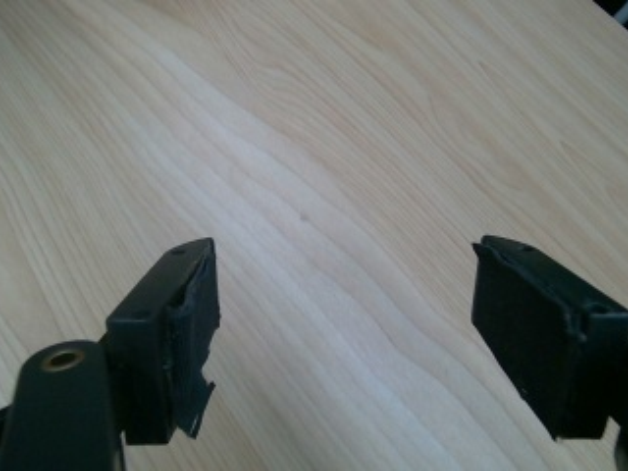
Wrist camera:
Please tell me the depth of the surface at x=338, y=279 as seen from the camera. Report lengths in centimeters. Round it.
19 cm.

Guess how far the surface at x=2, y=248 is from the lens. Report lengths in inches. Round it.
6 in.

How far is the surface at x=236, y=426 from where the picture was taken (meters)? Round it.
0.15 m.

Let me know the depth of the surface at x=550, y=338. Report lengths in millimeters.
73 mm.

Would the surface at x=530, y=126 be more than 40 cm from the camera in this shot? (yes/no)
No.

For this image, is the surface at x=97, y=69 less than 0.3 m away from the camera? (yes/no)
Yes.

